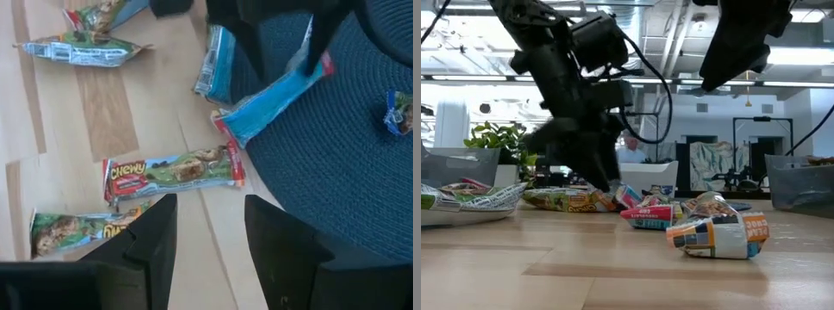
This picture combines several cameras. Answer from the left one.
left/right shift for the granola bar near 171,173 ... Left by 2.2 centimeters.
viewer distance to the granola bar near 171,173 ... 23.5 centimeters.
